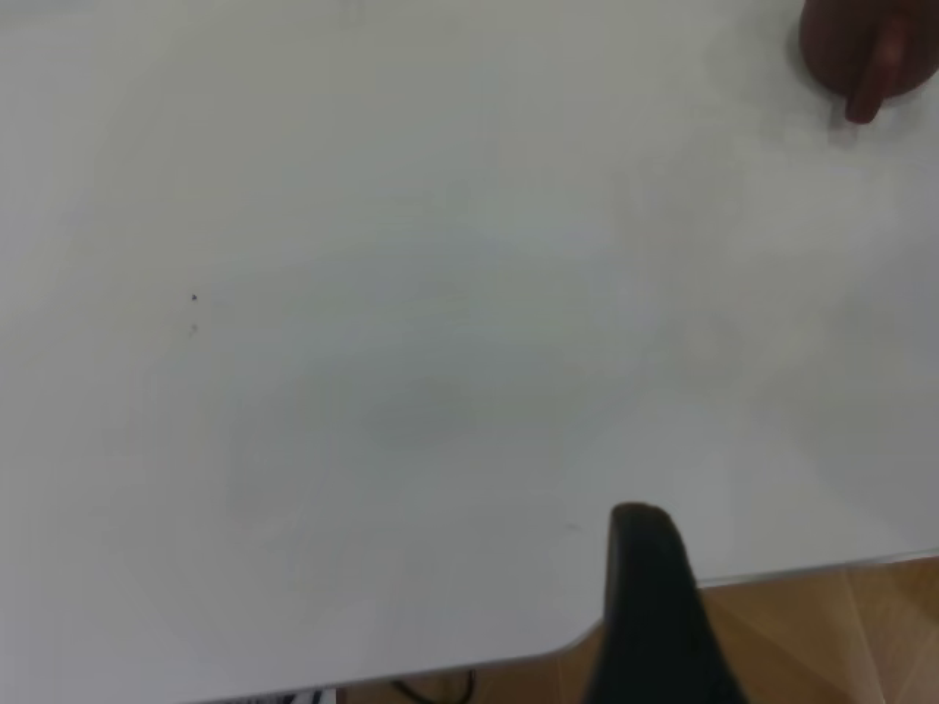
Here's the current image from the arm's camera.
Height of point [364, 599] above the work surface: 0mm
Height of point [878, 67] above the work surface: 66mm
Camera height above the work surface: 482mm
